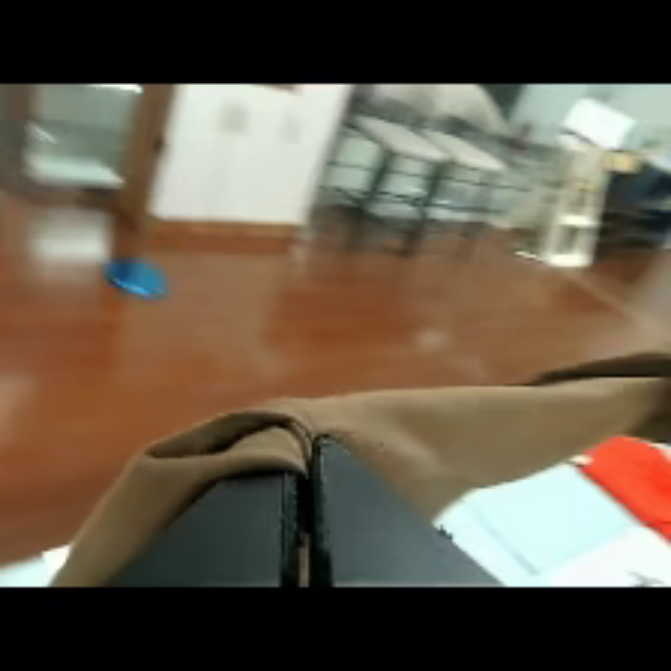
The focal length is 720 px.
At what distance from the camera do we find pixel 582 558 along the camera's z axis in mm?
1183

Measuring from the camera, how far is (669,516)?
54.14 inches

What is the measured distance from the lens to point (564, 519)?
126.2 centimetres

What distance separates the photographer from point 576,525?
1258 mm

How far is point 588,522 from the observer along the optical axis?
4.186 feet

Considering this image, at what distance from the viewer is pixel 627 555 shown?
1.229 meters

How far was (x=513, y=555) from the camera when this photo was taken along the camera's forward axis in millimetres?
1135

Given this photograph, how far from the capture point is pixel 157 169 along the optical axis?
9.889ft

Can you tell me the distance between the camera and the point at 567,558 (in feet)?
3.844
